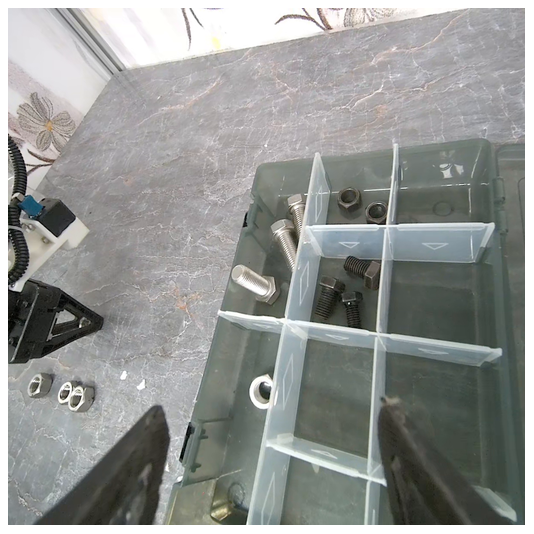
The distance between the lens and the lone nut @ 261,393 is 9.7 inches.
